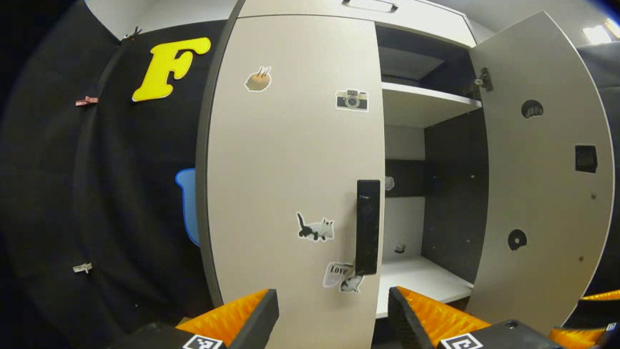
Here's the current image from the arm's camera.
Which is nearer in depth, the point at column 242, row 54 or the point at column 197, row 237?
the point at column 242, row 54
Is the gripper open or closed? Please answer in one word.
Open
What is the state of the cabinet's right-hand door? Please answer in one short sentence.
The right-hand door of the cabinet is open.
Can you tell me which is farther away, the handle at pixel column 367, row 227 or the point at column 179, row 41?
the point at column 179, row 41
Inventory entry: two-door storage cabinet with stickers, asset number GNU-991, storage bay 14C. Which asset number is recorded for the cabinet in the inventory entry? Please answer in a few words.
Asset number GNU-991
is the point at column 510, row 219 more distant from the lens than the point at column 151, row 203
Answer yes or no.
no
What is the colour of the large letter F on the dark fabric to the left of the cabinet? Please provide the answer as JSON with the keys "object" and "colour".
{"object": "letter F", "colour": "yellow"}
